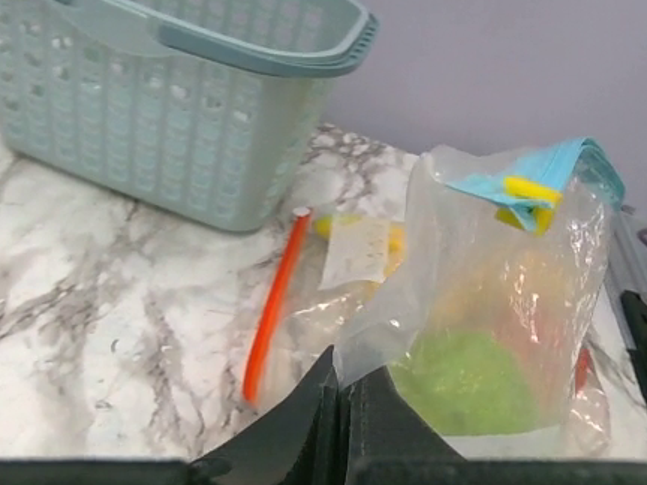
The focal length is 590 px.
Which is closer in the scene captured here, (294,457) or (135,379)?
(294,457)

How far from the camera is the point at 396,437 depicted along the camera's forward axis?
83mm

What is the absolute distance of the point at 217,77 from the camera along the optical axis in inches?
16.07

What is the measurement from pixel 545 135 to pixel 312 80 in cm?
42.8

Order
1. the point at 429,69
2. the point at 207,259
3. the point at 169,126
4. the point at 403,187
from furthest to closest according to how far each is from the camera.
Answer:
the point at 429,69 > the point at 403,187 > the point at 207,259 > the point at 169,126

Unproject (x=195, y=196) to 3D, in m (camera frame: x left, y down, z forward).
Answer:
(0.101, -0.036, 0.483)

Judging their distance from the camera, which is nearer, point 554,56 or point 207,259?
point 207,259

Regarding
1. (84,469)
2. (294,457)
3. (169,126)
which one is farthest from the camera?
(169,126)

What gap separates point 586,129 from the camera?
0.718 m

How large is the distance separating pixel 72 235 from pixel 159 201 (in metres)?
0.072

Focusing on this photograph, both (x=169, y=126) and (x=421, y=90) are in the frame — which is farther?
(x=421, y=90)

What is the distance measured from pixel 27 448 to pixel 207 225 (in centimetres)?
23.5

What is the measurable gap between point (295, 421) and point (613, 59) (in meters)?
0.710

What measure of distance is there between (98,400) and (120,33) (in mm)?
233

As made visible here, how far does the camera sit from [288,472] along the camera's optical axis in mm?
68

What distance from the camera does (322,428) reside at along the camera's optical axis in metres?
0.090

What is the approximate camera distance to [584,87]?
0.690 meters

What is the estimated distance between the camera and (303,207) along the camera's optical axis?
572 mm

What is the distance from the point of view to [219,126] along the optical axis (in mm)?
435

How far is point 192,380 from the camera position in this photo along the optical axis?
385mm

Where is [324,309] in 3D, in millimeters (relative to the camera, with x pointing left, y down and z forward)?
(-1, 51, 448)

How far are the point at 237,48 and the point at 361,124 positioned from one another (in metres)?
0.391

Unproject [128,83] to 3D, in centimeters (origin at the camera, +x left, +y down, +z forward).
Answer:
(13.5, -11.0, 43.0)
